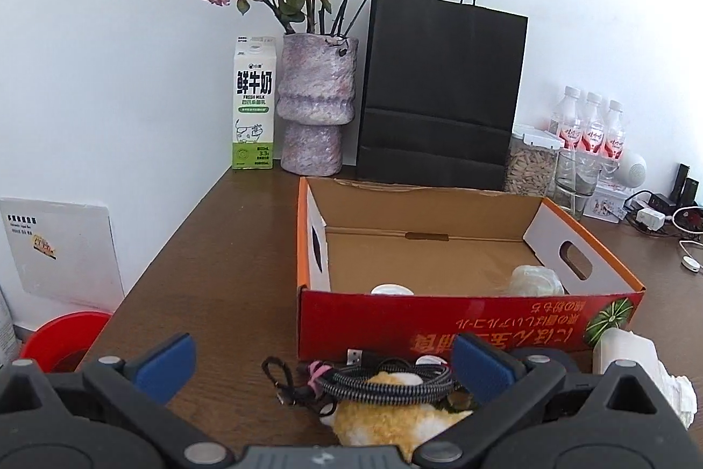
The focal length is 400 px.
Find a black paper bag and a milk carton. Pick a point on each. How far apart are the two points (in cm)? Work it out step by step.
Black paper bag: pixel (441, 92), depth ≈ 60.6 cm
Milk carton: pixel (254, 105), depth ≈ 65.1 cm
Offset in the image plane ≈ 30.9 cm
Depth offset = 65.1 - 60.6 = 4.5 cm
Distance = √(offset in the image plane² + depth offset²) = √(30.9² + 4.5²) = 31.2 cm
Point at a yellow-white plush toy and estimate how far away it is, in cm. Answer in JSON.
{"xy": [392, 415], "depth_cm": 20.7}
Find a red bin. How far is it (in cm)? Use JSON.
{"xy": [59, 340], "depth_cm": 91.2}
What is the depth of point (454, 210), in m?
0.496
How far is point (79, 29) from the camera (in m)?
0.678
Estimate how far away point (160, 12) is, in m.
0.664
